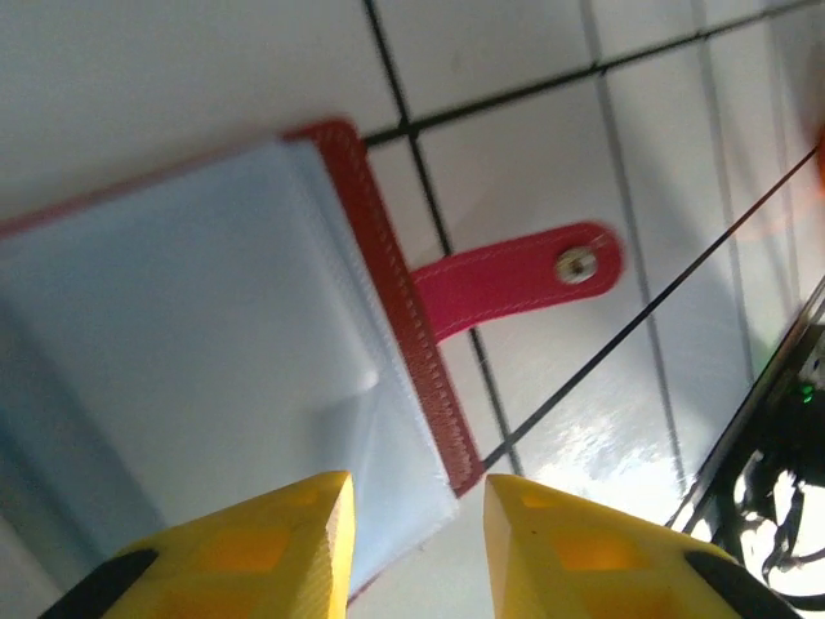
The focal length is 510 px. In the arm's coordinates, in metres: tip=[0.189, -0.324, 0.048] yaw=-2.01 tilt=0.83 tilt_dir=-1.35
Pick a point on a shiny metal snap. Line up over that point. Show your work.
Shiny metal snap: pixel (576, 267)
Going straight down, the gripper lands at: (347, 469)
Gap right in the picture ≈ 0.059 m
Gap up in the picture ≈ 0.046 m
Picture right, in the arm's axes = (cos(yaw), sin(yaw)) = (cos(-2.01), sin(-2.01)) = (-0.425, -0.905)
Picture up, in the arm's axes = (-sin(yaw), cos(yaw)) = (0.905, -0.425)
Move = gap right × picture right + gap up × picture up = 0.059 × (-0.425, -0.905) + 0.046 × (0.905, -0.425) = (0.017, -0.073) m
New position = tip + move = (0.189, -0.324) + (0.017, -0.073) = (0.206, -0.397) m
Length of the move = √(0.017² + (-0.073)²) = 0.075 m
Already lined up (within 0.02 m)? 0.075 ≥ 0.02, so no
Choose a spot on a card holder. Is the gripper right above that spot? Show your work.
Card holder: pixel (388, 285)
Going straight down, the gripper lands at: (347, 469)
Gap right in the picture ≈ 0.012 m
Gap up in the picture ≈ 0.041 m
Picture right, in the arm's axes = (cos(yaw), sin(yaw)) = (cos(-2.01), sin(-2.01)) = (-0.425, -0.905)
Picture up, in the arm's axes = (-sin(yaw), cos(yaw)) = (0.905, -0.425)
Move = gap right × picture right + gap up × picture up = 0.012 × (-0.425, -0.905) + 0.041 × (0.905, -0.425) = (0.032, -0.028) m
New position = tip + move = (0.189, -0.324) + (0.032, -0.028) = (0.221, -0.352) m
Length of the move = √(0.032² + (-0.028)²) = 0.043 m
Lined up (within 0.02 m)? 0.043 ≥ 0.02, so no
